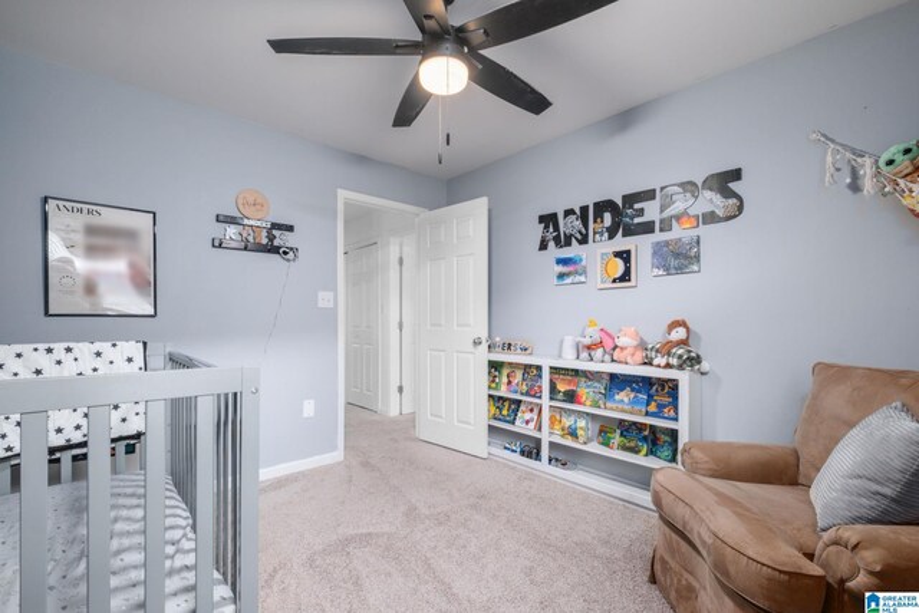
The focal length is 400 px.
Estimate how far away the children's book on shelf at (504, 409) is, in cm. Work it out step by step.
Edges: (489, 404), (519, 410)
Actual size ≈ 24.0 cm
Apparent size = √((519 − 489)² + (410 − 404)²) = 31 px
Distance = focal length × actual size / apparent size = 400 × 24.0 / 31 = 309.7 cm
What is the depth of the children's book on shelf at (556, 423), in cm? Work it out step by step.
Edges: (556, 407), (555, 435)
Actual size ≈ 19.2 cm
Apparent size = √((556 − 555)² + (435 − 407)²) = 28 px
Distance = focal length × actual size / apparent size = 400 × 19.2 / 28 = 274.3 cm
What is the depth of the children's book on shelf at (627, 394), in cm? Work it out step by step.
Edges: (606, 391), (648, 397)
Actual size ≈ 25.7 cm
Apparent size = √((648 − 606)² + (397 − 391)²) = 42 px
Distance = focal length × actual size / apparent size = 400 × 25.7 / 42 = 244.8 cm
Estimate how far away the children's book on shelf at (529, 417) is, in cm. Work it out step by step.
Edges: (527, 401), (527, 429)
Actual size ≈ 20.8 cm
Apparent size = 429 − 401 = 28 px
Distance = focal length × actual size / apparent size = 400 × 20.8 / 28 = 297.1 cm
